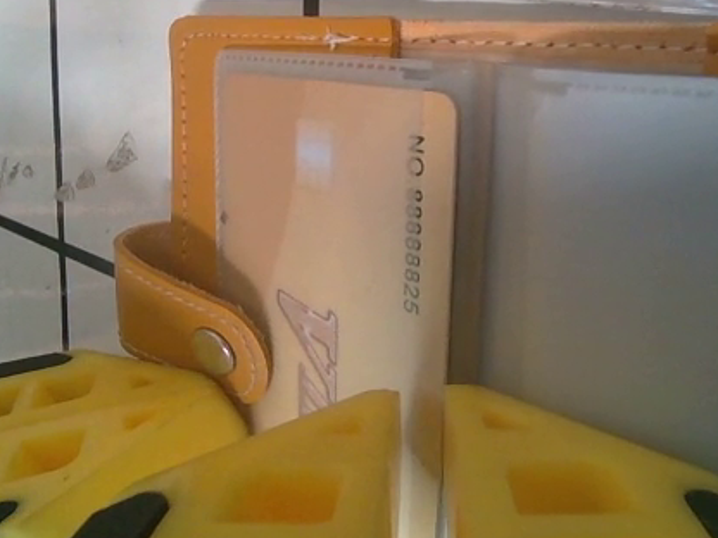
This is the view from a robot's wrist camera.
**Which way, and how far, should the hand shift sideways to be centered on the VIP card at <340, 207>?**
1.2 cm to the left

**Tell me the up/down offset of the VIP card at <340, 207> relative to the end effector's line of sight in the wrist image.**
2.3 cm up

